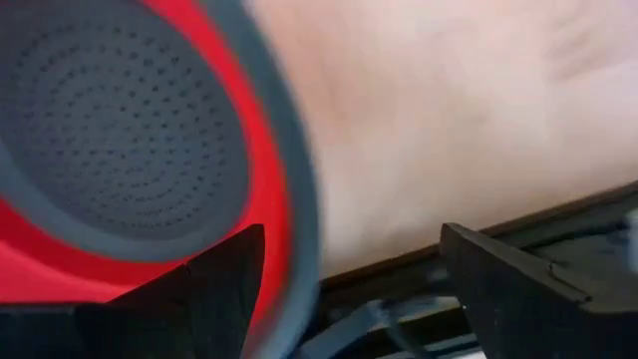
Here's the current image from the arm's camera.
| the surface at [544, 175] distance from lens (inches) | 6.8 |
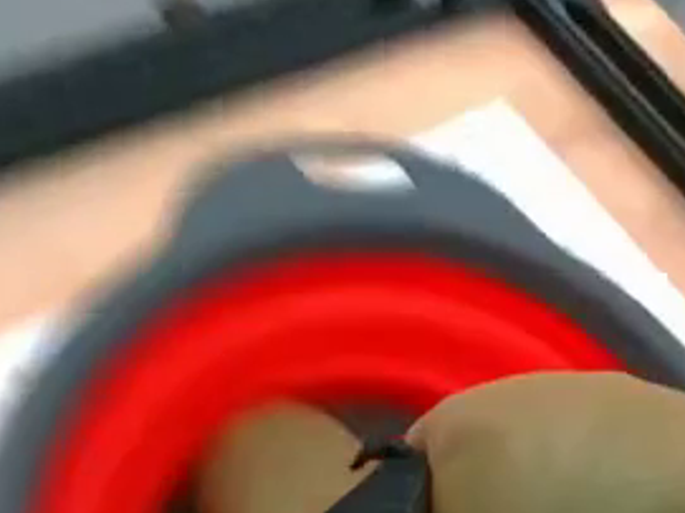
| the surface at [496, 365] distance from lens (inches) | 10.0 |
